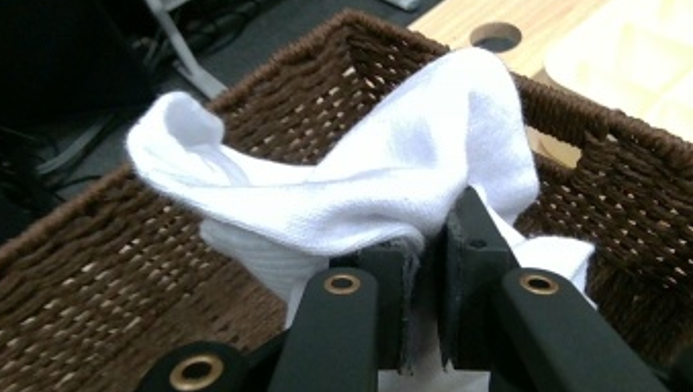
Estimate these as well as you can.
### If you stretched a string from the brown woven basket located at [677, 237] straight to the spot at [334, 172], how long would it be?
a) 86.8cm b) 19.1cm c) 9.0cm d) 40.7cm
b

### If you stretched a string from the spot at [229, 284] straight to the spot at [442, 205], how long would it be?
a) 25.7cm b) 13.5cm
a

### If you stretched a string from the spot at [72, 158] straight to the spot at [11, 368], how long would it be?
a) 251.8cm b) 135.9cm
b

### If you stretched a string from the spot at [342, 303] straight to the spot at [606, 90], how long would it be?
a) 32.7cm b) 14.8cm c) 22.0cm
a

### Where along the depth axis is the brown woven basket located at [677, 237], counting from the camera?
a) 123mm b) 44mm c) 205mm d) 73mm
c

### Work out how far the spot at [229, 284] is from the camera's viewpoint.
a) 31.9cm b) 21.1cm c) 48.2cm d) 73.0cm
a

